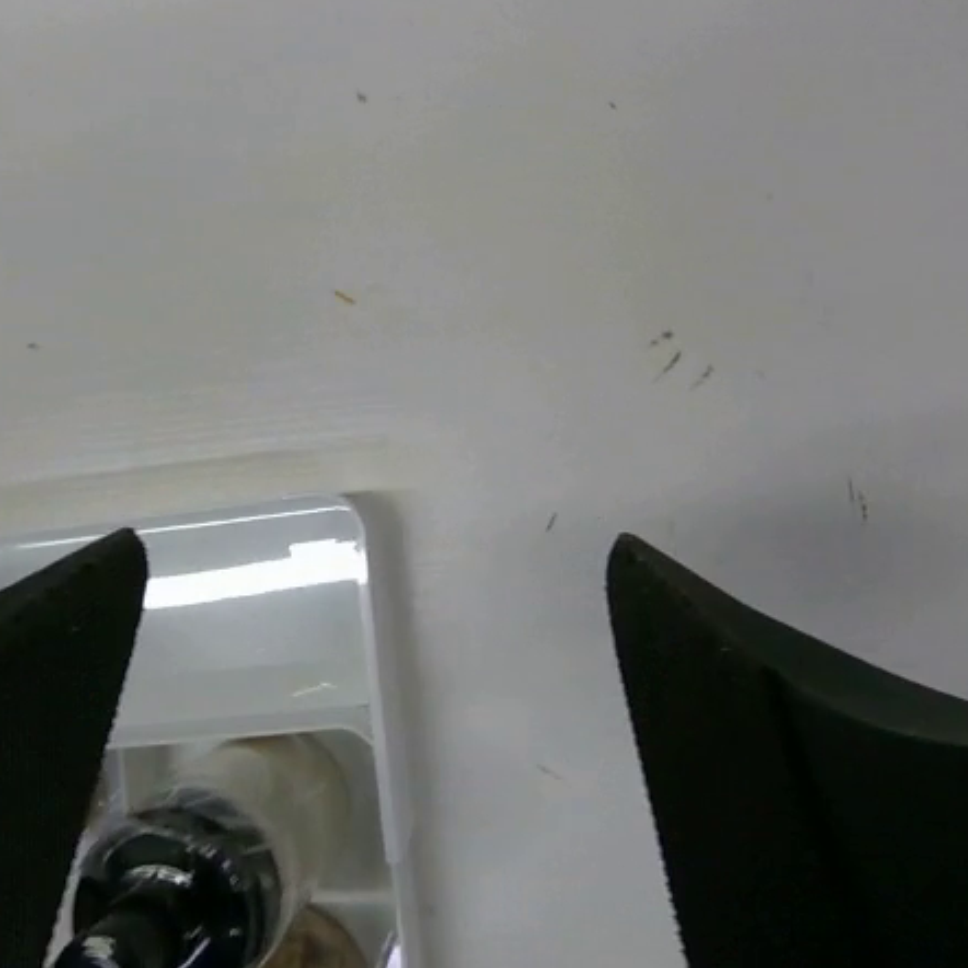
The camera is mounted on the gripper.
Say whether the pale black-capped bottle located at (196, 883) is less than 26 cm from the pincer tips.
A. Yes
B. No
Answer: A
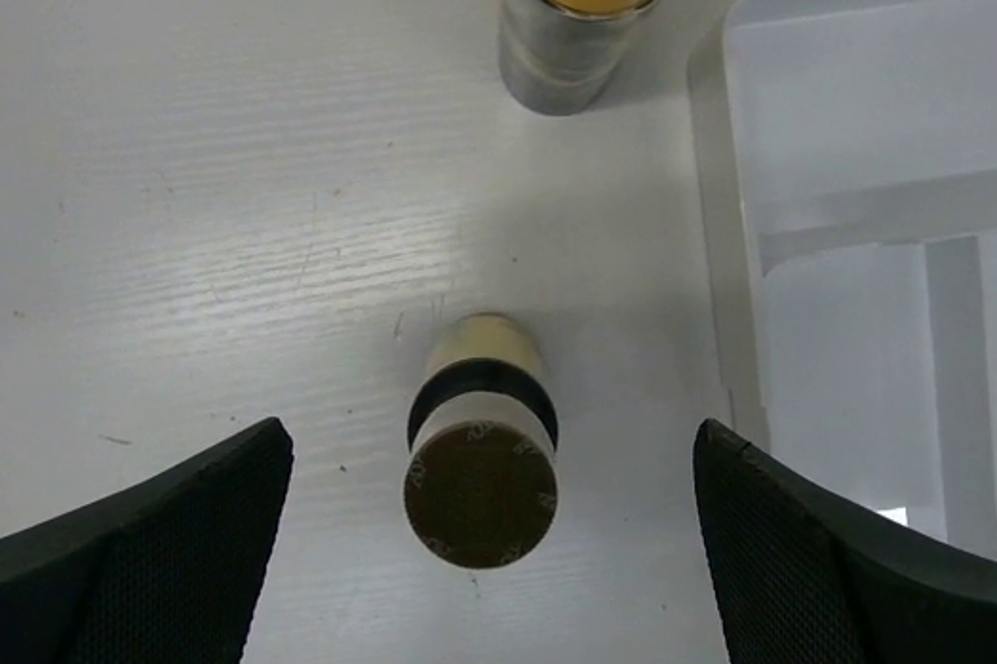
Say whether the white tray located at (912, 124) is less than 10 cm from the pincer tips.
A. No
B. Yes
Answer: A
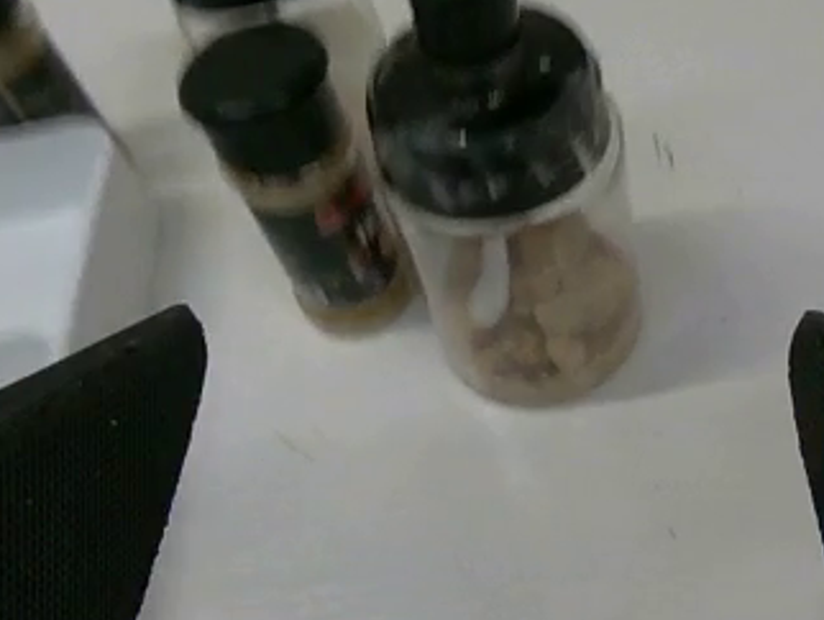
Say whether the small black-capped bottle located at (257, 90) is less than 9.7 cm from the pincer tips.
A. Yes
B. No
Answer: B
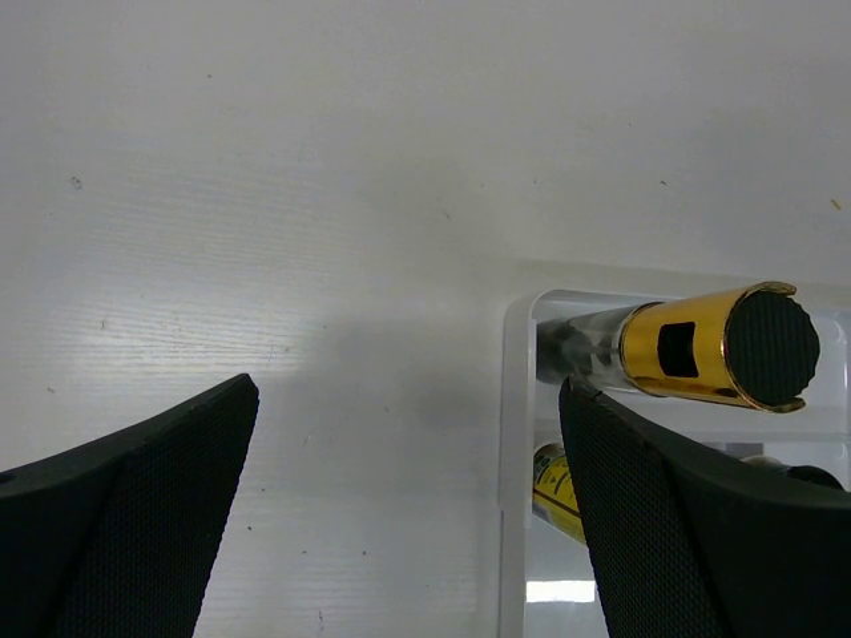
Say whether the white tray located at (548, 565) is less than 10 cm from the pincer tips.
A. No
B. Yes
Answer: A
